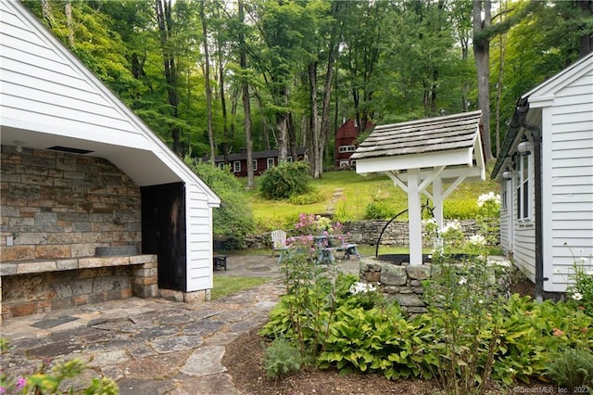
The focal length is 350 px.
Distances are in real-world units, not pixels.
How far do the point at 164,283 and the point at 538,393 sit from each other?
538 centimetres

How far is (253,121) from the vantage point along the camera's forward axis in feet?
107

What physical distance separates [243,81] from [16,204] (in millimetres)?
16176

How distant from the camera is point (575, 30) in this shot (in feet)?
41.3

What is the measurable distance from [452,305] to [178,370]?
2.44 m

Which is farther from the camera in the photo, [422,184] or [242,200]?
[242,200]

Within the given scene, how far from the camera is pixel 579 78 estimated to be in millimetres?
4840

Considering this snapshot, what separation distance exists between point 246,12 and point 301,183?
11.3 meters

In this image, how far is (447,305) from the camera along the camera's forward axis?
2.56 m

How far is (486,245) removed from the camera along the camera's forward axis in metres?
2.72

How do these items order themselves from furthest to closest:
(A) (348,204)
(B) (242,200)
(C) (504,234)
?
(A) (348,204)
(B) (242,200)
(C) (504,234)

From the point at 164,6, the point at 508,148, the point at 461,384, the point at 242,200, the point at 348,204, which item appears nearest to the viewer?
the point at 461,384

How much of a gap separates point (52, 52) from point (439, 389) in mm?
5473

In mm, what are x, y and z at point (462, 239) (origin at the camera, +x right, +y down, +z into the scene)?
(1257, 319, 2648)

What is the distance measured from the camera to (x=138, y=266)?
20.2ft

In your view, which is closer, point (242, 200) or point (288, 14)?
point (242, 200)

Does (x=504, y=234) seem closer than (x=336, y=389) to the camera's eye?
No

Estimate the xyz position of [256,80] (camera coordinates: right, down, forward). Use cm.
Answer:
(-222, -644, 1927)

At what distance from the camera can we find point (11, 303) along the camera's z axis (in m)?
4.96

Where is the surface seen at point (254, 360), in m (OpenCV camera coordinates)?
(-0.39, 1.52, 3.27)

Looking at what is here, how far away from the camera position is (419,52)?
1886 cm

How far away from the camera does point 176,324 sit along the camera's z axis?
4.61 meters

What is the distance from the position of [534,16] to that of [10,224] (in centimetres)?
1671
